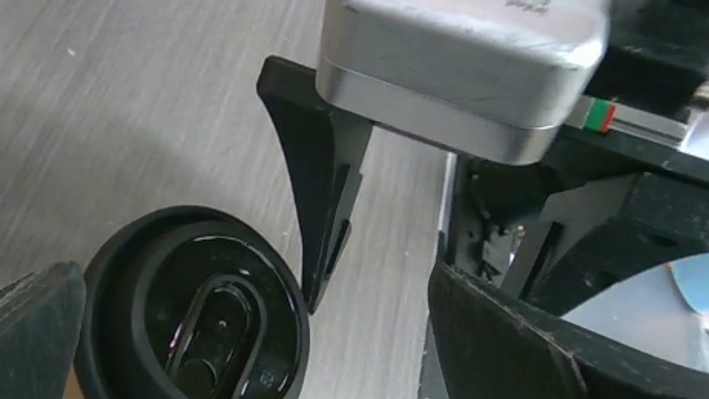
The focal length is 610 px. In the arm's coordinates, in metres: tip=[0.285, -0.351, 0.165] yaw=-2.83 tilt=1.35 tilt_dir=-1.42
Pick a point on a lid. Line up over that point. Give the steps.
Lid: at (194, 341)
Going straight down, the gripper lands at: (254, 276)
Gap right in the picture ≈ 0.011 m (measured parallel to the ground, though from here the point appears left of the landing spot)
Gap up in the picture ≈ -0.007 m
Picture right, in the arm's axes = (cos(yaw), sin(yaw)) = (cos(-2.83), sin(-2.83)) = (-0.952, -0.307)
Picture up, in the arm's axes = (-sin(yaw), cos(yaw)) = (0.307, -0.952)
Move = gap right * picture right + gap up * picture up = 0.011 * (-0.952, -0.307) + (-0.007) * (0.307, -0.952) = (-0.013, 0.003) m
Goal = tip + move = (0.285, -0.351) + (-0.013, 0.003) = (0.272, -0.348) m
Length of the move = sqrt((-0.013)^2 + 0.003^2) = 0.013 m
Already lined up (within 0.02 m)? 0.013 < 0.02, so yes
